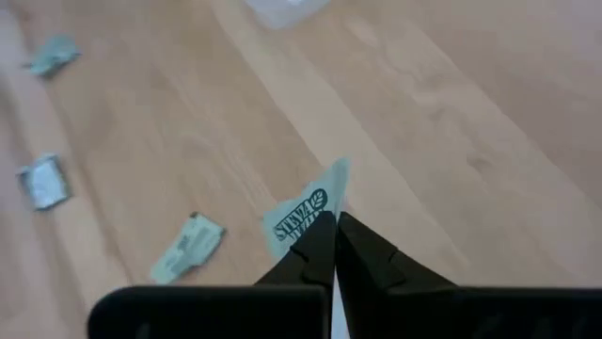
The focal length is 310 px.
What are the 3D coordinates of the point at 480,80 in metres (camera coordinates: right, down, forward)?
(0.144, -0.073, 0.243)

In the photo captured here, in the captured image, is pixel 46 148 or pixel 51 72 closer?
pixel 46 148

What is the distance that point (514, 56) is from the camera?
0.24 meters

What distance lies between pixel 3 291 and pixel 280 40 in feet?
1.11

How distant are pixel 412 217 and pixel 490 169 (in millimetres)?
68

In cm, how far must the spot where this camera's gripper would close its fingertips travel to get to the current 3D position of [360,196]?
13.3

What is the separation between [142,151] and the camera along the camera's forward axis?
28.2 cm

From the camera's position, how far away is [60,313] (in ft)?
0.84

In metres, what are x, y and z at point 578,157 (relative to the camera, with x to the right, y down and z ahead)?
(0.199, -0.009, 0.217)

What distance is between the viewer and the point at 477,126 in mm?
234

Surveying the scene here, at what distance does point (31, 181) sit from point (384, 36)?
0.36 meters

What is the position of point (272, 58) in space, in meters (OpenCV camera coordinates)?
(-0.027, -0.104, 0.281)

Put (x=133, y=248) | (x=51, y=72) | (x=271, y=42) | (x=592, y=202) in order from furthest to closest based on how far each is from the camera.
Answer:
(x=51, y=72)
(x=271, y=42)
(x=133, y=248)
(x=592, y=202)

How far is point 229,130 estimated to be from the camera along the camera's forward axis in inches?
10.68

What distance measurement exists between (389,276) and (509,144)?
0.22 m

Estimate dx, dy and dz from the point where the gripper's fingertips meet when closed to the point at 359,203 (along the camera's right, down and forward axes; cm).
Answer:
(3.5, 0.7, 12.7)

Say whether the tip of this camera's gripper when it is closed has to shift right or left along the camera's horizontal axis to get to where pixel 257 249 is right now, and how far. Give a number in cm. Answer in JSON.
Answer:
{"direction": "left", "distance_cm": 4.6}

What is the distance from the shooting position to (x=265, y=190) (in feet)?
0.83

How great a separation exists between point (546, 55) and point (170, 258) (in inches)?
13.49

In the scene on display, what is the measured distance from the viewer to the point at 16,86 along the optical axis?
0.33 metres

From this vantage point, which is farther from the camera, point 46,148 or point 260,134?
point 46,148

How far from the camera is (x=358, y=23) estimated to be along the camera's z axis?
0.901 ft

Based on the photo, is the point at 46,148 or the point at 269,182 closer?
the point at 269,182

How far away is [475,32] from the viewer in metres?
0.25

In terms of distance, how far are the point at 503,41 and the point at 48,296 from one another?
1.455 feet

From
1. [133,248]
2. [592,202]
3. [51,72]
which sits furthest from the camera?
[51,72]

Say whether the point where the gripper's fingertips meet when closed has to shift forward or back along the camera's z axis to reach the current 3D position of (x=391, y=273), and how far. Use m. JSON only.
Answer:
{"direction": "back", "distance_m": 0.046}
